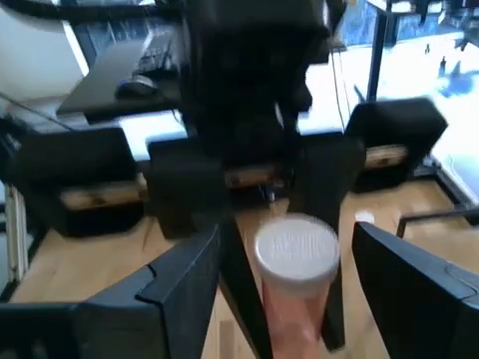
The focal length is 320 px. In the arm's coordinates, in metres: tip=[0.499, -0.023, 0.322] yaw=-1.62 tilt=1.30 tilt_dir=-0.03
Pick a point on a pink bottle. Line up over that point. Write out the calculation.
Pink bottle: pixel (297, 250)
Where the gripper would land: (292, 235)
Error right in the picture ≈ 0.000 m
Error up in the picture ≈ -0.010 m
Picture right, in the arm's axes = (cos(yaw), sin(yaw)) = (cos(-1.62), sin(-1.62)) = (-0.049, -0.999)
Picture up, in the arm's axes = (-sin(yaw), cos(yaw)) = (0.999, -0.049)
Move = error right × picture right + error up × picture up = 0.000 × (-0.049, -0.999) + (-0.010) × (0.999, -0.049) = (-0.010, 0.000) m
New position = tip + move = (0.499, -0.023) + (-0.010, 0.000) = (0.489, -0.023) m
Length of the move = √((-0.010)² + 0.000²) = 0.010 m
Lined up before the move (within 0.02 m)? 0.010 < 0.02, so yes
